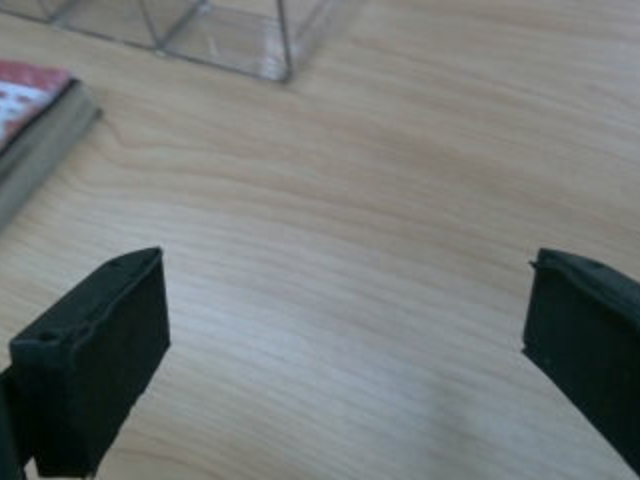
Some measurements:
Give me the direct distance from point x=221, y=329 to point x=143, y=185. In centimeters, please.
The distance is about 7.8 centimeters.
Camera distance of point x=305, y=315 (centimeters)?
It's 15.5 centimeters away.
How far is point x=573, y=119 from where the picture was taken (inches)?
7.6 inches.
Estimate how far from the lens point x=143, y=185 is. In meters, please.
It's roughly 0.188 meters from the lens.
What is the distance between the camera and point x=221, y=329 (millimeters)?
Estimated at 154 millimeters.
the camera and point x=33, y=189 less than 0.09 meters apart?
No
